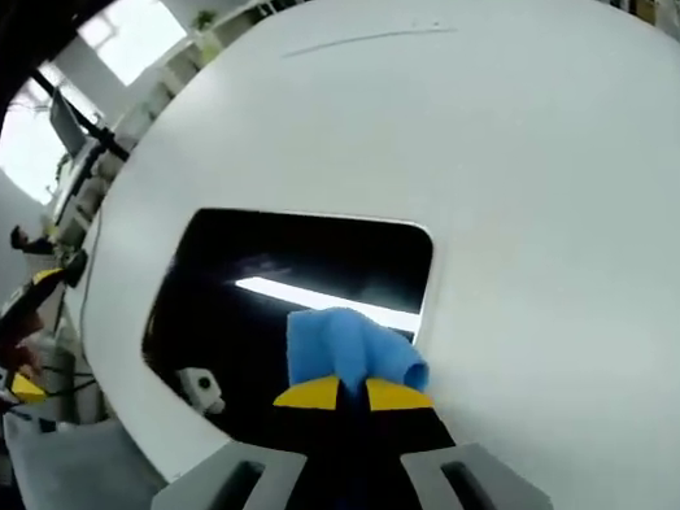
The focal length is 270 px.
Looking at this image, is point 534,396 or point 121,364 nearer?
point 534,396

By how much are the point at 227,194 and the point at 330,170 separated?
4.28 inches

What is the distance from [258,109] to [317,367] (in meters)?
0.32

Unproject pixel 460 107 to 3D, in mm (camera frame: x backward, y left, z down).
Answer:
(-189, -100, -124)

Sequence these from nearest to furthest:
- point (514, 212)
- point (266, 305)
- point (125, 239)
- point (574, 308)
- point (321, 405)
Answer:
1. point (321, 405)
2. point (574, 308)
3. point (514, 212)
4. point (266, 305)
5. point (125, 239)

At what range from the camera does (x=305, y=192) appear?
20.5cm

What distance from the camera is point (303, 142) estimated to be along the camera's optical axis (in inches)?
9.30

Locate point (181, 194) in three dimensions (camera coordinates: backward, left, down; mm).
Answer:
(-290, 195, -75)

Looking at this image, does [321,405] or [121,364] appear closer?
[321,405]

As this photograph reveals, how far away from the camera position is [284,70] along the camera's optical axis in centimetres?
34.7

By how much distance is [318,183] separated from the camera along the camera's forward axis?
0.669 feet

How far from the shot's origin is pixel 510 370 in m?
0.11

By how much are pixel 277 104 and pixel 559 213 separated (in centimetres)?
31.5

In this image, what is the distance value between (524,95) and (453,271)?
185 millimetres

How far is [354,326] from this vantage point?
0.12 m

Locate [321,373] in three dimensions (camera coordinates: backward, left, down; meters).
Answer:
(-0.117, 0.009, 0.054)

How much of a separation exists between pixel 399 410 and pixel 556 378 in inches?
3.53

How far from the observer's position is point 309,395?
0.09 m

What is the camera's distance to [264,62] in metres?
0.41

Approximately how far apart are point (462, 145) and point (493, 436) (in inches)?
7.22

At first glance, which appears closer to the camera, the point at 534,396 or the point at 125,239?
the point at 534,396

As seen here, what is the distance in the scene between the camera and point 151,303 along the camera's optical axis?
0.23m

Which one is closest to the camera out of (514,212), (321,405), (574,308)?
(321,405)
